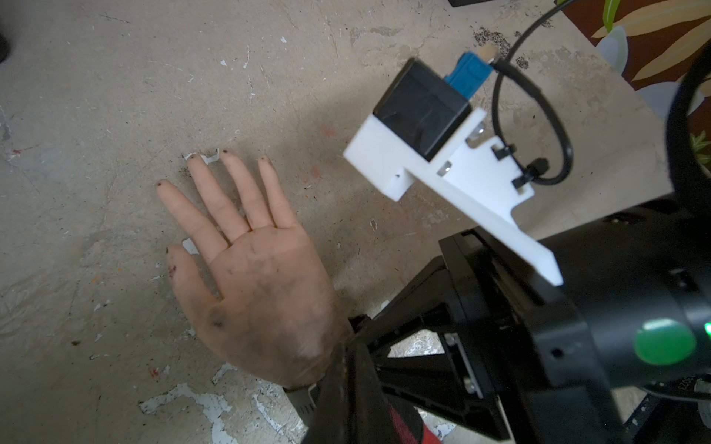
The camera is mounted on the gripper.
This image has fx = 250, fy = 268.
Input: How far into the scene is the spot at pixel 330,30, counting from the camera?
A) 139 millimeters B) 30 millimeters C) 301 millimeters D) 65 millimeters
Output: C) 301 millimeters
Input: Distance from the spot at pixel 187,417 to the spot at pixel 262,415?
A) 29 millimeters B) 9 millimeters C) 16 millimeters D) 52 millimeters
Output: D) 52 millimeters
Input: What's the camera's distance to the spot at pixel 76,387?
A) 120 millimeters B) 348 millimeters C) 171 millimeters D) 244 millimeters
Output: C) 171 millimeters
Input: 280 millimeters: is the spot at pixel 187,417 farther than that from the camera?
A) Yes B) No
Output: B) No
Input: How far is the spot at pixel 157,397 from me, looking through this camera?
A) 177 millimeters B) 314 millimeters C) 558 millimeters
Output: A) 177 millimeters
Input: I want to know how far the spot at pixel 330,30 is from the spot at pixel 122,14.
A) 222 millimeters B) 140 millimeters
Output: A) 222 millimeters
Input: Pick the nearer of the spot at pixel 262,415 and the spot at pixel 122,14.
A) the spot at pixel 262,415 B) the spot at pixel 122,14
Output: A) the spot at pixel 262,415
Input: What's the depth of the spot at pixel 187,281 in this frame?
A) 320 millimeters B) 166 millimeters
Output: B) 166 millimeters
